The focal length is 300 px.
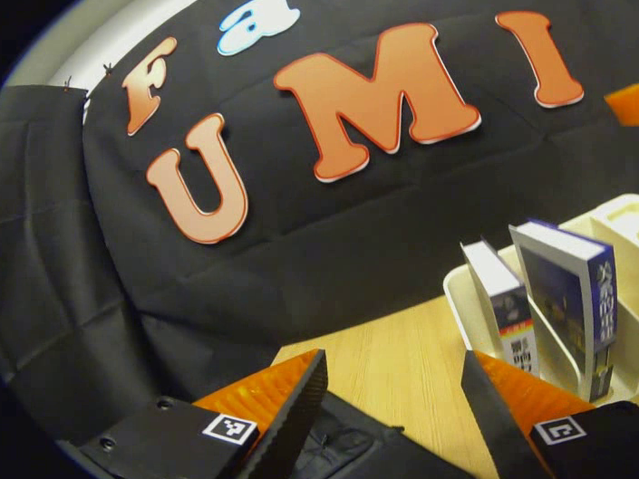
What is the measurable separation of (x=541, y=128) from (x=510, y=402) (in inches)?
25.70

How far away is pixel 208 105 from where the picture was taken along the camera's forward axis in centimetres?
62.3

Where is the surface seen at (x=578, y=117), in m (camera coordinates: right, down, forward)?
(0.550, -0.326, 0.394)

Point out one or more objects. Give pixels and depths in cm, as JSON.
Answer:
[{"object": "table", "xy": [403, 353], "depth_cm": 52.4}]

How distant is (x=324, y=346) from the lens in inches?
29.14

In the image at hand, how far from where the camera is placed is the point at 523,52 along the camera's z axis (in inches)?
15.16

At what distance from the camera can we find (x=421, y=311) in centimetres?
64.9

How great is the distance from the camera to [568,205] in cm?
48.9

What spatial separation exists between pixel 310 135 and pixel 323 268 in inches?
13.86

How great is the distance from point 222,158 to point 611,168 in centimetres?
96.4

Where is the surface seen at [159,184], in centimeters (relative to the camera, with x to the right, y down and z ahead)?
(-47.7, -17.5, 73.9)

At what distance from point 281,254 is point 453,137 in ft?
1.646

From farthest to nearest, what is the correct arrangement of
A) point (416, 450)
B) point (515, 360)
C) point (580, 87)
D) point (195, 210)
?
1. point (195, 210)
2. point (580, 87)
3. point (416, 450)
4. point (515, 360)

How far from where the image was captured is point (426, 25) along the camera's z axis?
0.432 meters

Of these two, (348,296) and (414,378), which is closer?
(414,378)

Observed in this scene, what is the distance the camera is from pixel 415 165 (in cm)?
55.6

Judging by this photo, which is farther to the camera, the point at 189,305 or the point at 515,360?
the point at 189,305

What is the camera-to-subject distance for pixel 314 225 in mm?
664
